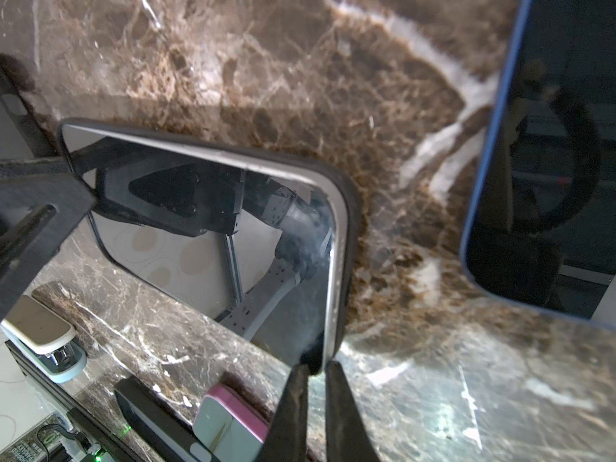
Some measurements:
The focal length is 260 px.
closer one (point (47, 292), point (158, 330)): Point (158, 330)
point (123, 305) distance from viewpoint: 19.3 cm
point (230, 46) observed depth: 8.3 cm
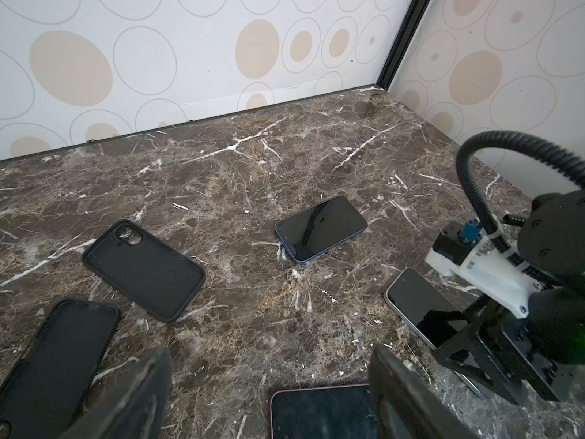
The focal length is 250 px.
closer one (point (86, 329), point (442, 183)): Point (86, 329)
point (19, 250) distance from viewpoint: 28.3 cm
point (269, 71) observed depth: 56.1 cm
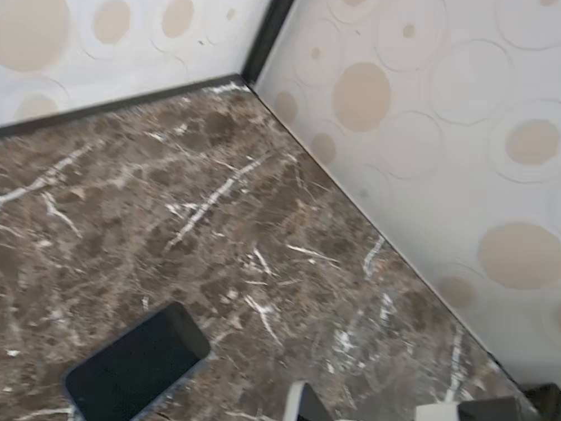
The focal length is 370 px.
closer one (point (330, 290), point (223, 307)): Point (223, 307)
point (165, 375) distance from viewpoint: 35.2 cm
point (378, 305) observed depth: 56.4 cm
